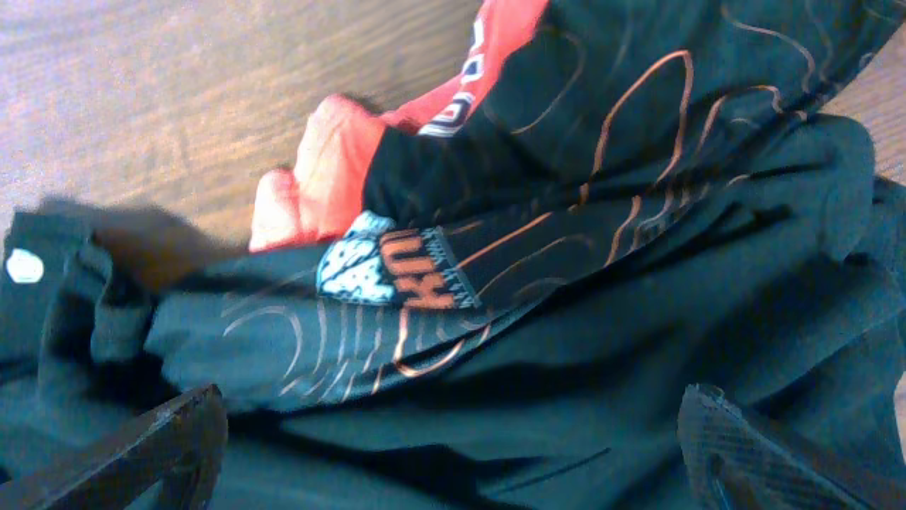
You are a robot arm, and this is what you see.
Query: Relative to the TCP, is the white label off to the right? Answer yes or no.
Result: no
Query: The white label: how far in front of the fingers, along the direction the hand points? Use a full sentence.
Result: The gripper's remaining advance to be level with the white label is 16.5 centimeters.
